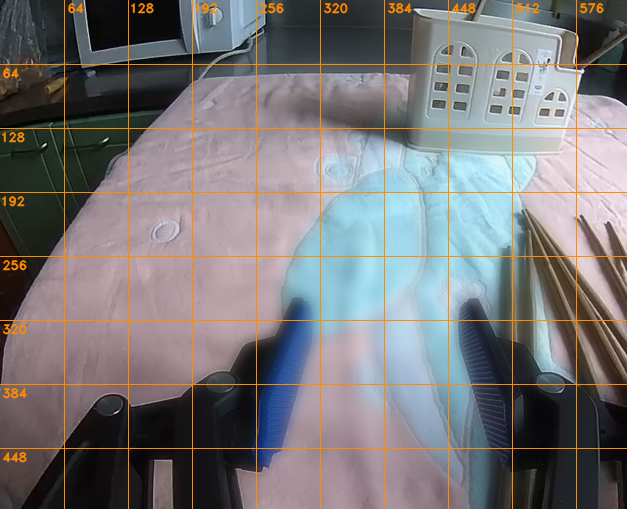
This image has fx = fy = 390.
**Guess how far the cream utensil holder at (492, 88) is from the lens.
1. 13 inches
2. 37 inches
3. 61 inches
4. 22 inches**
1

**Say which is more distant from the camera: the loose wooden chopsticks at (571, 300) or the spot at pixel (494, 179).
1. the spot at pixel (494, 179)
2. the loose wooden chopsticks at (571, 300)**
1

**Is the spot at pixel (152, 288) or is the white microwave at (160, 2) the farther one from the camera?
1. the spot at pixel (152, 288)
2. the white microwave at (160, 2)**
2

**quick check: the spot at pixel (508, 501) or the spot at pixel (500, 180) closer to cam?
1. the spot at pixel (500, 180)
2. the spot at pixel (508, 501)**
2

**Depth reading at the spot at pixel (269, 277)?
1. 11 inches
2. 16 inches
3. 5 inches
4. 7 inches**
1

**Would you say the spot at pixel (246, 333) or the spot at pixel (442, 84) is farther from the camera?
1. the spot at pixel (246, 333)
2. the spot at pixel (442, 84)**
2

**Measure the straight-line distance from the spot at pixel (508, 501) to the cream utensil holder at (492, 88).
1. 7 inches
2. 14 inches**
2

